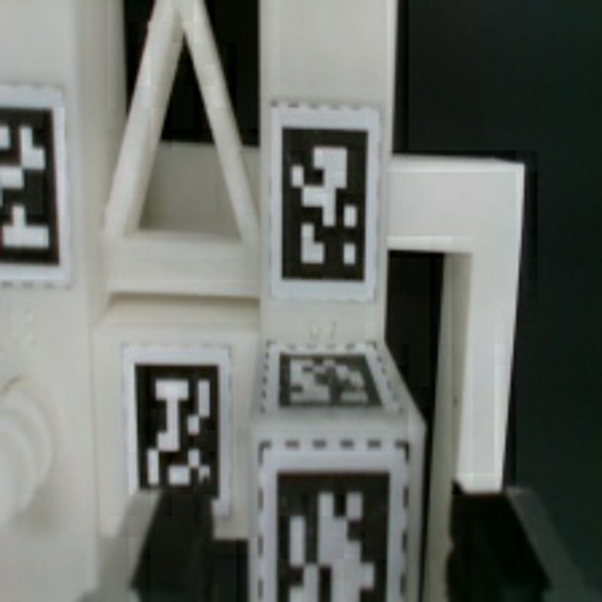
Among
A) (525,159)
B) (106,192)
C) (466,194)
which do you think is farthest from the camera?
(525,159)

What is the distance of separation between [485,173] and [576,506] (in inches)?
4.80

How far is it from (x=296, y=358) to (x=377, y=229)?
0.03 metres

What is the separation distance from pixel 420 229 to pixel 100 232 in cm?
11.7

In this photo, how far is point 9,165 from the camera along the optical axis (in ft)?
0.32

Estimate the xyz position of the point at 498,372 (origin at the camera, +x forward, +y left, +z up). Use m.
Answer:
(0.180, -0.082, -0.018)

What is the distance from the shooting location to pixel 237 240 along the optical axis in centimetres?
11.3

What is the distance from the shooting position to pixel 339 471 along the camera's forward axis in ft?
0.25

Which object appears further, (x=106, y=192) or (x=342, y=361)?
(x=106, y=192)

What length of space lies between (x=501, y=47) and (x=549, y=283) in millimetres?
67

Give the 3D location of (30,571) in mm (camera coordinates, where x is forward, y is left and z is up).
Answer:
(109, 71, -40)

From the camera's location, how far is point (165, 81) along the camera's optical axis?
4.42 inches

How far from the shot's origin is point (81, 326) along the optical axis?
10.3 cm

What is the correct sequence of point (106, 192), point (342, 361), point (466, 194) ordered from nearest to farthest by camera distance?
point (342, 361)
point (106, 192)
point (466, 194)

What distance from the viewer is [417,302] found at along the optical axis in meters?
0.20

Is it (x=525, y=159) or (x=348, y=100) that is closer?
(x=348, y=100)

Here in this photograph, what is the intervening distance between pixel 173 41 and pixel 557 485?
21.5 centimetres

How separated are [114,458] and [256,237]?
48mm

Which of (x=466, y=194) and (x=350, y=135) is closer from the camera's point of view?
(x=350, y=135)

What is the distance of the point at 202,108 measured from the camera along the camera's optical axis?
0.19m

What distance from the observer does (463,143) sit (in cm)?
19.4

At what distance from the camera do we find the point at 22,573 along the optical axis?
10.9 cm

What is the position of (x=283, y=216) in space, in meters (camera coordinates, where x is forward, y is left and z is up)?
(0.102, 0.005, 0.011)
